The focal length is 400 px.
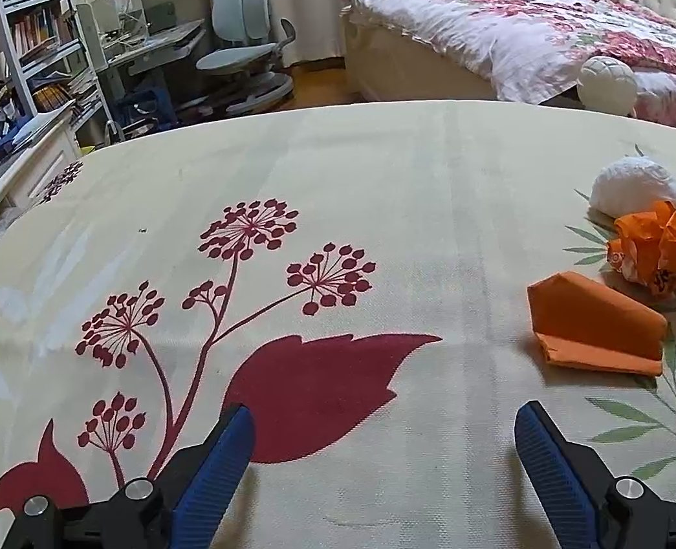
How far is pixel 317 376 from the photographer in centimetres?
14.4

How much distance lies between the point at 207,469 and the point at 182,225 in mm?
180

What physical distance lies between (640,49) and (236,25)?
7.185 feet

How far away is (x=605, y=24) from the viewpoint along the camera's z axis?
0.613 metres

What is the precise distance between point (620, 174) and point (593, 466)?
0.158 m

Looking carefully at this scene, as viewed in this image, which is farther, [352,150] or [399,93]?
[399,93]

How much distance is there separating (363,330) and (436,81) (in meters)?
0.930

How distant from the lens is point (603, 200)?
6.89 inches

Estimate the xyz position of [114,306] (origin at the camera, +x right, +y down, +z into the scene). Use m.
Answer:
(-0.122, 0.015, 0.193)

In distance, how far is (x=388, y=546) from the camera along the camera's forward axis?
97 millimetres

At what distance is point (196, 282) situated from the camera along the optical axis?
193mm

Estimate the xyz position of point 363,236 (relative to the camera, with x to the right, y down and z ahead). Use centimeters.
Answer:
(1.3, -1.9, 19.7)

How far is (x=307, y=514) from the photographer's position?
0.353 feet

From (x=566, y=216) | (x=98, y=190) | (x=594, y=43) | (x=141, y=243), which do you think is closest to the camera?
(x=566, y=216)

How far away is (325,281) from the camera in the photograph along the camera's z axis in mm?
179

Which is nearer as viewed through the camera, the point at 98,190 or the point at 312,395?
the point at 312,395

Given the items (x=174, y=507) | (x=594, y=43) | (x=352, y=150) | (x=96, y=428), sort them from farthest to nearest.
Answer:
(x=594, y=43) → (x=352, y=150) → (x=96, y=428) → (x=174, y=507)

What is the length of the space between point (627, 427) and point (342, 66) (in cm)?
289.0

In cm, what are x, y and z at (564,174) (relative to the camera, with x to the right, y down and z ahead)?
(14.0, -6.6, 21.8)

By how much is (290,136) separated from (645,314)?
0.875 ft

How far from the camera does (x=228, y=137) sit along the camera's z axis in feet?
1.058

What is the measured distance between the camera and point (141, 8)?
1968mm

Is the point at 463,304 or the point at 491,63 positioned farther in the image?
the point at 491,63
